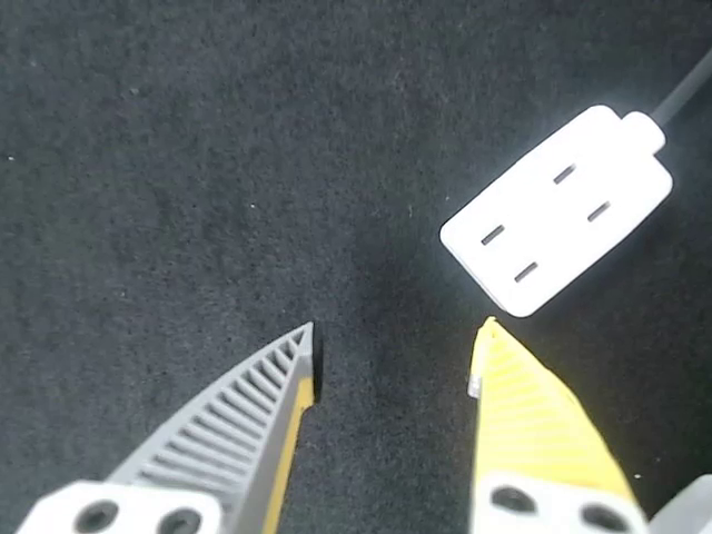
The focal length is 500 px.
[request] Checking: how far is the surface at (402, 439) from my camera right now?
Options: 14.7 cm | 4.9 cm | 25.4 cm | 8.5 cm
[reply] 14.7 cm
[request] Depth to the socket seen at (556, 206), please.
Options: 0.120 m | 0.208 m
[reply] 0.120 m
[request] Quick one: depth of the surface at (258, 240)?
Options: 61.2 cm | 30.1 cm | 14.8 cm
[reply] 14.8 cm
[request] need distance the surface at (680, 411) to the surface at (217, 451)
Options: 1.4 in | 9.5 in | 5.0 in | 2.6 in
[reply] 5.0 in
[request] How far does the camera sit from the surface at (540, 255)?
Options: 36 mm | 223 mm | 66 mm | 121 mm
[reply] 121 mm
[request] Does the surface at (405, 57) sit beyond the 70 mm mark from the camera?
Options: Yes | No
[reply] Yes
